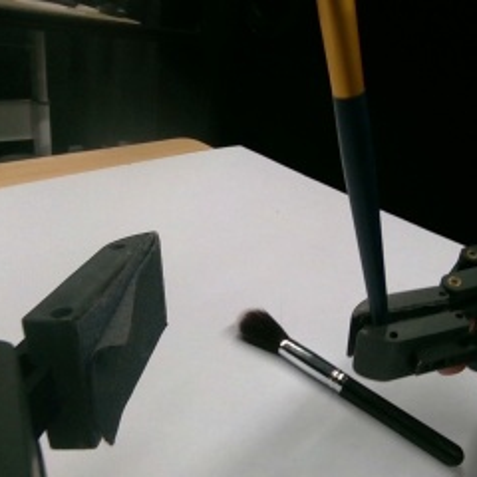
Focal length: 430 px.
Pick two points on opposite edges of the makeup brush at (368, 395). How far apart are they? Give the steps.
True size ≈ 15.0 cm
Edges: (241, 317), (462, 454)
Apparent size = √((462 − 241)² + (454 − 317)²) = 260 px
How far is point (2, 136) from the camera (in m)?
1.574
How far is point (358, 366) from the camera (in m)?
0.156
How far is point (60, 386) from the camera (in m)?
0.066
